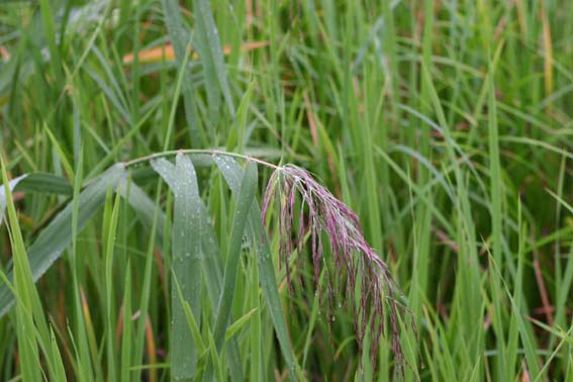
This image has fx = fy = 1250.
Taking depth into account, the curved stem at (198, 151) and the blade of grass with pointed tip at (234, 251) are 0.14 m apart.
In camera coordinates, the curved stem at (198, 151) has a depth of 1.35 m.
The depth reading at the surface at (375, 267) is 1.19 m.
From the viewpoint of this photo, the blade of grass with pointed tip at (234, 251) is 1.28 m away.
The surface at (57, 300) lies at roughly 1.72 m from the camera.
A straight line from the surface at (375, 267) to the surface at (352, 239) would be 0.04 m long.
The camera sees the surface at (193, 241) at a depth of 1.34 m.
